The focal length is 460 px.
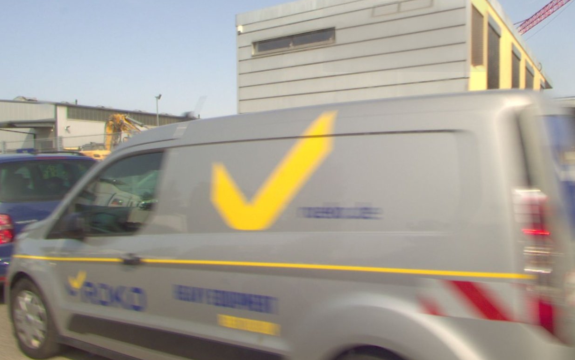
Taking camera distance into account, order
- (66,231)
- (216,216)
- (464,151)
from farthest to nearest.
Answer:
1. (66,231)
2. (216,216)
3. (464,151)

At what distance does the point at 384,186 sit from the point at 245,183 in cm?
82

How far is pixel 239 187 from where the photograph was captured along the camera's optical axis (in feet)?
8.19

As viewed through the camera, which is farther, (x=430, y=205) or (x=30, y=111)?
(x=30, y=111)

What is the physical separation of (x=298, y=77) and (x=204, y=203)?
16.4 m

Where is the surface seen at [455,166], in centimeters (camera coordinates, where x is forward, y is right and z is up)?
(188, 71, 5)

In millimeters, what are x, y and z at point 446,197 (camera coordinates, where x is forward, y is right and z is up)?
(1890, 671, -70)

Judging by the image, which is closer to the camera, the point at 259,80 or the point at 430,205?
the point at 430,205

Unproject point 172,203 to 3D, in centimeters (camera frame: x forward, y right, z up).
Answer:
(282, -68, -14)

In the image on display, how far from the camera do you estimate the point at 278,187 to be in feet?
7.74

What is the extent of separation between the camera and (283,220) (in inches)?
90.4

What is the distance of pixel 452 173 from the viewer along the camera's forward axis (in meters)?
1.89

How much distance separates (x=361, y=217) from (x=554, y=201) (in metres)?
0.79

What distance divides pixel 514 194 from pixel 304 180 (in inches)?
39.0

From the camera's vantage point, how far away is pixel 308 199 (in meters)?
2.24

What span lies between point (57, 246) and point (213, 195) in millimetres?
1577

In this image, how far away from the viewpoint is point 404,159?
1995 mm

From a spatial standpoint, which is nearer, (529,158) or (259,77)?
(529,158)

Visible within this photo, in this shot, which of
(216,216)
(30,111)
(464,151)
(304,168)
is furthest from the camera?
(30,111)

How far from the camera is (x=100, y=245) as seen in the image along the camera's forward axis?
322cm

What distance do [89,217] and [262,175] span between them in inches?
62.6

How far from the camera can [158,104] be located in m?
45.7

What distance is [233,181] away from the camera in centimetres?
256
